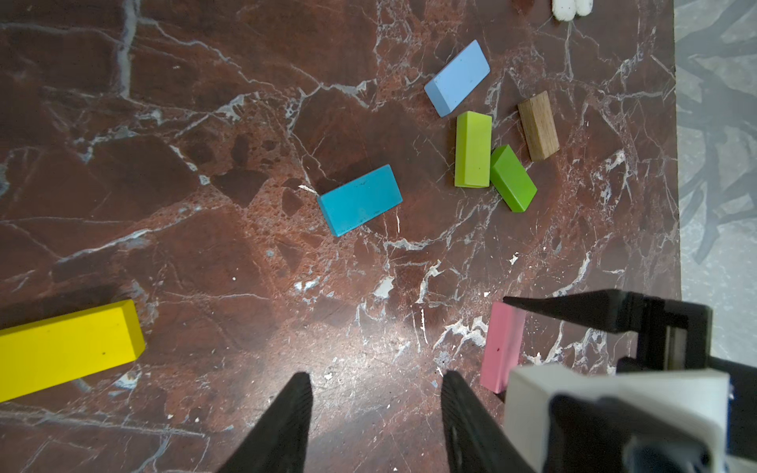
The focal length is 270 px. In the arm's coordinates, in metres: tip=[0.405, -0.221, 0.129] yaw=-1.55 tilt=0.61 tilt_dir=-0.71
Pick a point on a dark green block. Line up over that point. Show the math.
Dark green block: at (513, 179)
Going straight down, the gripper lands at: (311, 302)
Gap right in the picture ≈ 0.195 m
Gap up in the picture ≈ 0.097 m
Picture right, in the arm's axes = (cos(yaw), sin(yaw)) = (cos(-1.55), sin(-1.55)) = (0.021, -1.000)
Picture up, in the arm's axes = (-sin(yaw), cos(yaw)) = (1.000, 0.021)
Move = gap right * picture right + gap up * picture up = 0.195 * (0.021, -1.000) + 0.097 * (1.000, 0.021) = (0.101, -0.193) m
Target = tip + move = (0.405, -0.221) + (0.101, -0.193) = (0.506, -0.414) m
Length of the move = sqrt(0.101^2 + (-0.193)^2) = 0.218 m
Already lined up (within 0.02 m)? 0.218 >= 0.02, so no
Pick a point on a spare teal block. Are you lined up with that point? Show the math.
Spare teal block: at (360, 200)
Going straight down, the gripper lands at: (311, 302)
Gap right in the picture ≈ 0.033 m
Gap up in the picture ≈ 0.071 m
Picture right, in the arm's axes = (cos(yaw), sin(yaw)) = (cos(-1.55), sin(-1.55)) = (0.021, -1.000)
Picture up, in the arm's axes = (-sin(yaw), cos(yaw)) = (1.000, 0.021)
Move = gap right * picture right + gap up * picture up = 0.033 * (0.021, -1.000) + 0.071 * (1.000, 0.021) = (0.072, -0.032) m
Target = tip + move = (0.405, -0.221) + (0.072, -0.032) = (0.477, -0.253) m
Length of the move = sqrt(0.072^2 + (-0.032)^2) = 0.079 m
Lined up (within 0.02 m)? 0.079 >= 0.02, so no
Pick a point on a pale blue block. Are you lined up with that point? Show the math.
Pale blue block: at (456, 77)
Going straight down, the gripper lands at: (311, 302)
Gap right in the picture ≈ 0.120 m
Gap up in the picture ≈ 0.173 m
Picture right, in the arm's axes = (cos(yaw), sin(yaw)) = (cos(-1.55), sin(-1.55)) = (0.021, -1.000)
Picture up, in the arm's axes = (-sin(yaw), cos(yaw)) = (1.000, 0.021)
Move = gap right * picture right + gap up * picture up = 0.120 * (0.021, -1.000) + 0.173 * (1.000, 0.021) = (0.176, -0.116) m
Target = tip + move = (0.405, -0.221) + (0.176, -0.116) = (0.581, -0.337) m
Length of the move = sqrt(0.176^2 + (-0.116)^2) = 0.211 m
Lined up (within 0.02 m)? 0.211 >= 0.02, so no
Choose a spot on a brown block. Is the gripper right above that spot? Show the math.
Brown block: at (538, 124)
Going straight down, the gripper lands at: (311, 302)
Gap right in the picture ≈ 0.229 m
Gap up in the picture ≈ 0.151 m
Picture right, in the arm's axes = (cos(yaw), sin(yaw)) = (cos(-1.55), sin(-1.55)) = (0.021, -1.000)
Picture up, in the arm's axes = (-sin(yaw), cos(yaw)) = (1.000, 0.021)
Move = gap right * picture right + gap up * picture up = 0.229 * (0.021, -1.000) + 0.151 * (1.000, 0.021) = (0.156, -0.226) m
Target = tip + move = (0.405, -0.221) + (0.156, -0.226) = (0.561, -0.447) m
Length of the move = sqrt(0.156^2 + (-0.226)^2) = 0.275 m
Lined up (within 0.02 m)? 0.275 >= 0.02, so no
